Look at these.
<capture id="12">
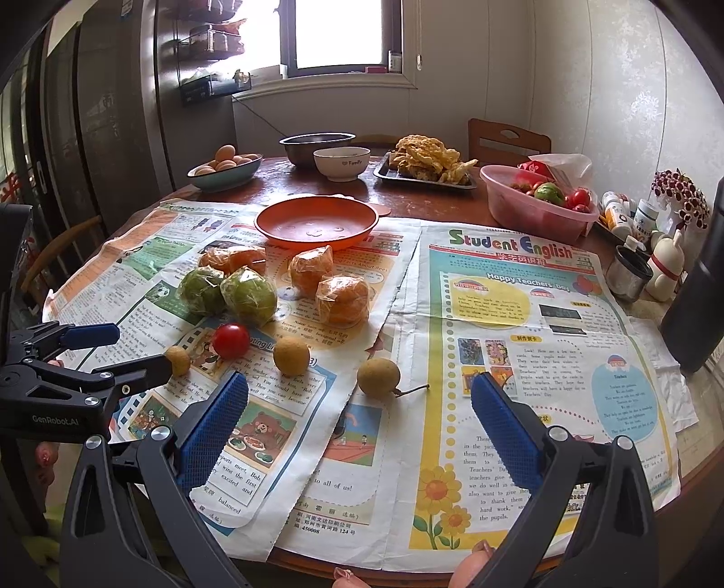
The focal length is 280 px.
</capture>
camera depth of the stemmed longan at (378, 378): 165 millimetres
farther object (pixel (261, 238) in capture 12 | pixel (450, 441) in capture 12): pixel (261, 238) in capture 12
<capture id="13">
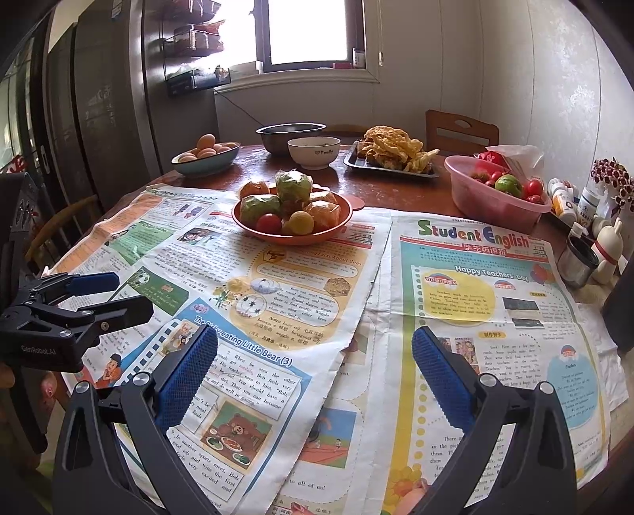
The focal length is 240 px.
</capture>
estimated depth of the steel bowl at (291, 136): 530 millimetres
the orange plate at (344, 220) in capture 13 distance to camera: 286 millimetres
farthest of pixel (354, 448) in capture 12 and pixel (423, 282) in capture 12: pixel (423, 282) in capture 12
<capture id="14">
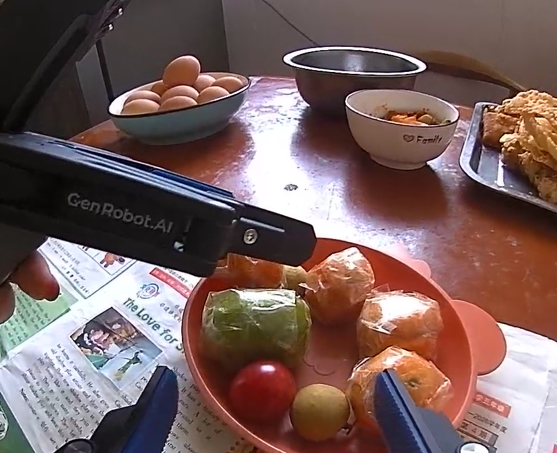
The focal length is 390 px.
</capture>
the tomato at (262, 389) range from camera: 153 millimetres
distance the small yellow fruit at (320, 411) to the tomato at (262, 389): 27 millimetres
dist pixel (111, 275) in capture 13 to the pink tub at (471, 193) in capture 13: 459 millimetres
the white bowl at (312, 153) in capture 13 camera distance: 450 millimetres
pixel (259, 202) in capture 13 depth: 277 millimetres
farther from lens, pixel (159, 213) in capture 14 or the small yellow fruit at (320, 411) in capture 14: the small yellow fruit at (320, 411) in capture 14
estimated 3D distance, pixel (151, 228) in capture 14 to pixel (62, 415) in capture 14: 155 millimetres
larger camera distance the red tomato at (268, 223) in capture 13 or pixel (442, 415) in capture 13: the red tomato at (268, 223) in capture 13
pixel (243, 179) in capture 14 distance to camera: 365 millimetres
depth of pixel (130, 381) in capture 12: 103 millimetres
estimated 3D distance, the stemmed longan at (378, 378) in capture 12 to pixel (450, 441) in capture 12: 62 millimetres
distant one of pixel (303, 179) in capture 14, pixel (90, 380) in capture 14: pixel (303, 179) in capture 14
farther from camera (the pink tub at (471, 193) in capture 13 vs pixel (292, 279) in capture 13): the pink tub at (471, 193) in capture 13
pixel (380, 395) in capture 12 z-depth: 168 millimetres
